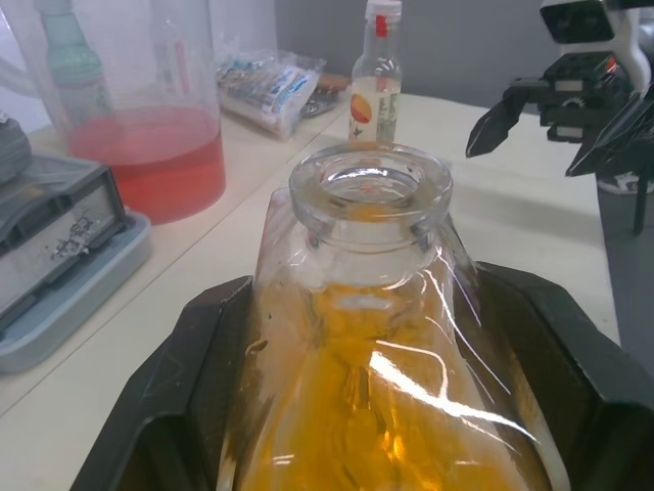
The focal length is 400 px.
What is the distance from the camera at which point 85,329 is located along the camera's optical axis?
1.067ft

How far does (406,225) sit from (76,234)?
334mm

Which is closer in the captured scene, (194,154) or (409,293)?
(409,293)

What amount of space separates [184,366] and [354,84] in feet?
1.617

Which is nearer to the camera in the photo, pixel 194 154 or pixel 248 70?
pixel 194 154

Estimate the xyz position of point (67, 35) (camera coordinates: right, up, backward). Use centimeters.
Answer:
(-20.6, 16.8, -31.6)

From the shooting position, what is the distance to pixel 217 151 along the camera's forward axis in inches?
17.91

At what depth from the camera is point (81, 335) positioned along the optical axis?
0.321 meters

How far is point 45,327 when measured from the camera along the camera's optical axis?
0.292 metres

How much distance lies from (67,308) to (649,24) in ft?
1.543

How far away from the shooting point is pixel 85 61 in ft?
1.085

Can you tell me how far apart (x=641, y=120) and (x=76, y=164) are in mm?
428

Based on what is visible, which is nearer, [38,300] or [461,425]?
[461,425]

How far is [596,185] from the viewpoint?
0.517 meters

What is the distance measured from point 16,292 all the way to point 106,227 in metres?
0.091

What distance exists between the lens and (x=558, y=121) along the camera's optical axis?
31.9 centimetres

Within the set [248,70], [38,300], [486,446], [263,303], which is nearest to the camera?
[486,446]

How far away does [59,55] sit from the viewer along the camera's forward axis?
1.068 feet

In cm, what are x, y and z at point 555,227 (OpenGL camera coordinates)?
(25.6, 2.1, -44.6)

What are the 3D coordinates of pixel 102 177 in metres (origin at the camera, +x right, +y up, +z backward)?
(-0.197, 0.061, -0.352)

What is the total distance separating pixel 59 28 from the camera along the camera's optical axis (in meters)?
0.313

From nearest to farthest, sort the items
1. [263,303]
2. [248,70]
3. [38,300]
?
[263,303] < [38,300] < [248,70]

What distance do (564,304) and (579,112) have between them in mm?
298
